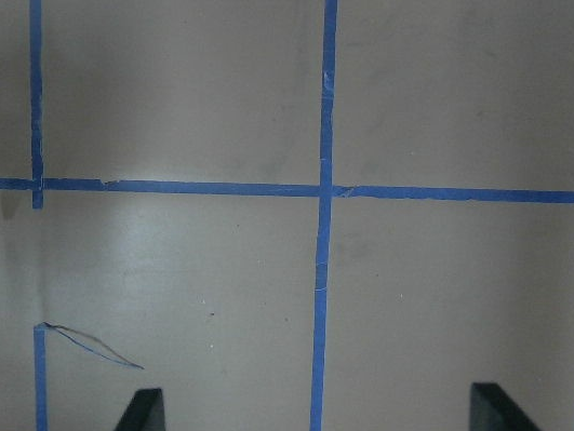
<question>how far away is point (418,189) from the camera in this shot</question>
<answer>42.6 cm</answer>
<question>camera to point (402,94) distance pls</question>
<answer>41.7 cm</answer>
<question>Let me know whether point (570,116) is farther from the camera than 70 cm. (yes/no)</question>
<answer>No</answer>
<question>In this picture, how far from the camera is point (45,213)?</question>
<answer>43.0 cm</answer>
